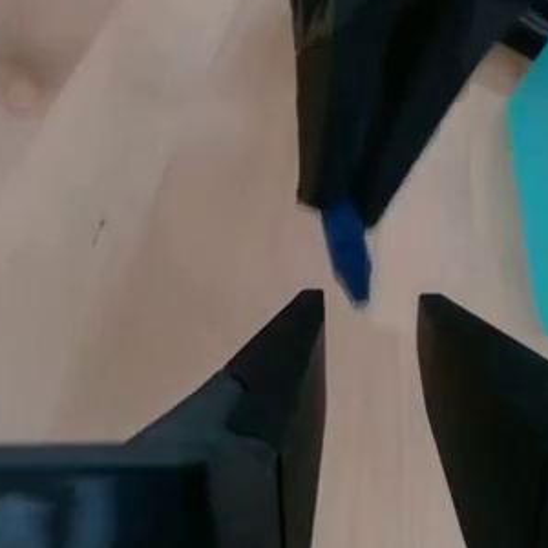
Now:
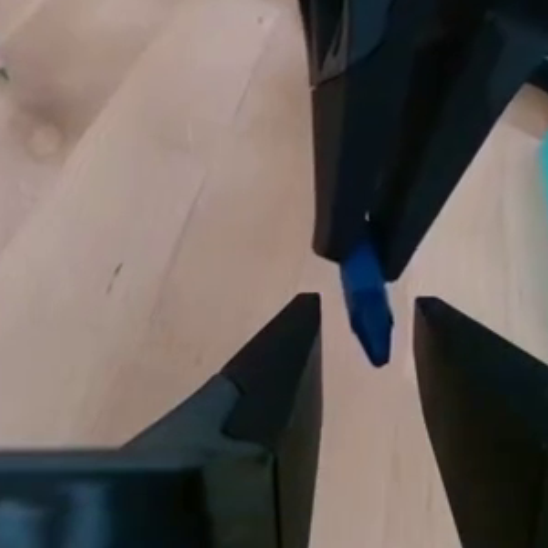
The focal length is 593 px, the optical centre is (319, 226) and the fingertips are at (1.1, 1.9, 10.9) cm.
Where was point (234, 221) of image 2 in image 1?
[212, 176]
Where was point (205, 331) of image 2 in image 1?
[188, 283]
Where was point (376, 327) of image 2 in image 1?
[356, 273]
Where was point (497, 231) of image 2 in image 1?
[464, 183]
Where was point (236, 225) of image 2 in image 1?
[214, 179]
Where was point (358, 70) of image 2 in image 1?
[342, 35]
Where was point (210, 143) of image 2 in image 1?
[186, 97]
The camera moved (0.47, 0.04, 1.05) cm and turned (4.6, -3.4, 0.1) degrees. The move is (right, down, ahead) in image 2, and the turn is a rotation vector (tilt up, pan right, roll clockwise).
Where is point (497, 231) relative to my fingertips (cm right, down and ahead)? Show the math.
In image 1: (464, 183)
Lens distortion: small
Corrected for the turn = (464, 183) rotated by (-4.6, 3.4, -0.1) degrees = (501, 230)
Disparity in x = 501 - 497 = 4 px, too small to triangulate
Estimated depth ≈ 29.1 cm
Right of the camera = (x - centre x) · depth / focal length = (497 - 319) · 29.1 / 593 = 8.7 cm
Down from the camera = (y - centre y) · depth / focal length = (231 - 226) · 29.1 / 593 = 0.2 cm
Offset = (right, down, depth) - fingertips = (8.7, 0.2, 29.1) - (1.1, 1.9, 10.9) = (7.6, -1.7, 18.2) cm
Is that point where the fingertips would close? no
